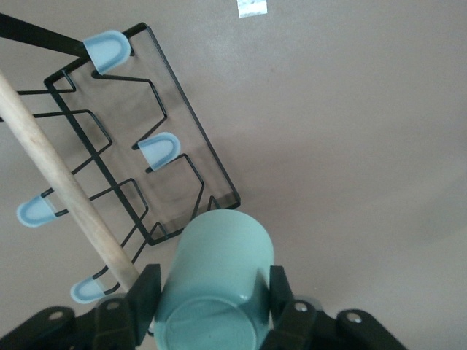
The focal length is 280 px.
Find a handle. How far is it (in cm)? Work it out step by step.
Pixel: (66, 189)
Edge pixels: (52, 188), (71, 175)
Span in pixels = √((71 - 52)² + (188 - 175)²) = 23 px
Real span ≈ 1.2 cm
Depth = focal length · real span / span in pixels = 280 · 1.2 / 23 = 14.6 cm
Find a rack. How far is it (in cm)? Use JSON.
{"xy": [146, 175], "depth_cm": 34.5}
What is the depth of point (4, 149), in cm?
33.7
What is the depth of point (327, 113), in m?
0.322
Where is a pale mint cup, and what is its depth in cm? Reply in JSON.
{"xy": [215, 292], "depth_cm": 12.9}
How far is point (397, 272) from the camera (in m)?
0.380
